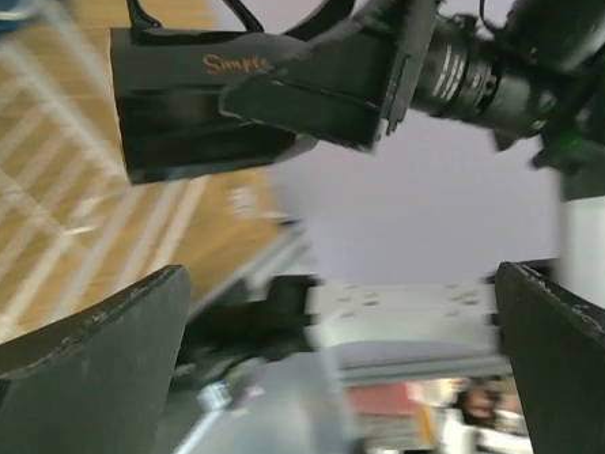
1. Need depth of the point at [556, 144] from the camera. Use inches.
13.0 inches, roughly.
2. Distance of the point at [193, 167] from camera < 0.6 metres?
yes
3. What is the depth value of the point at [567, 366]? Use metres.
Maybe 0.098 metres.
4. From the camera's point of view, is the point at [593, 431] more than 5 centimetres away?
yes
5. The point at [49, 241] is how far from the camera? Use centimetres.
Close to 46.2 centimetres.
